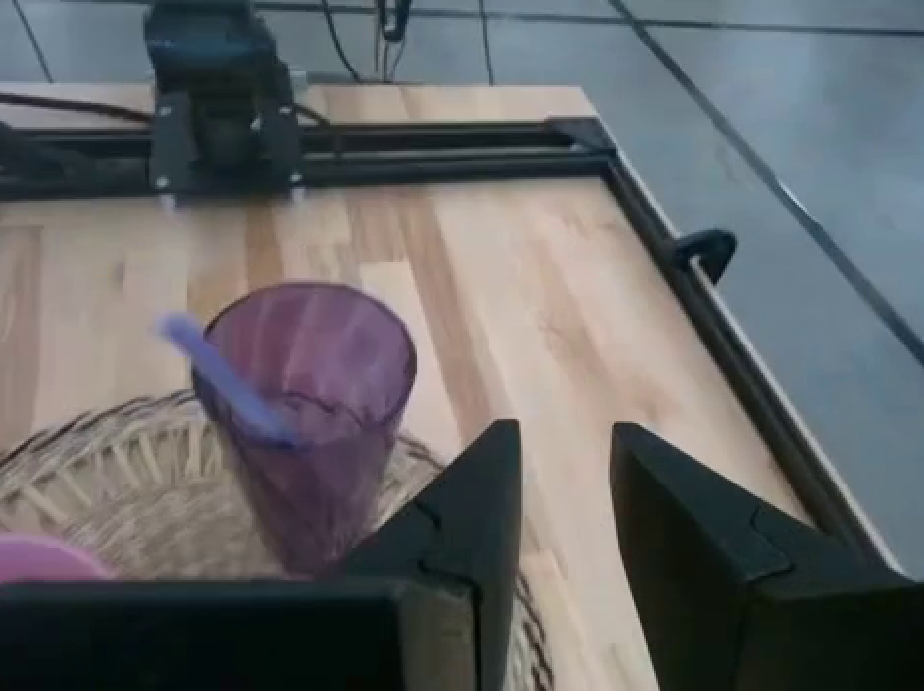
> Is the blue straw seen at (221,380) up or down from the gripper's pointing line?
Down
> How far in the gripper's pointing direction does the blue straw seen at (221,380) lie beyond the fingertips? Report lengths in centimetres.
12.5 cm
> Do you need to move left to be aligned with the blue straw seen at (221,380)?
Yep
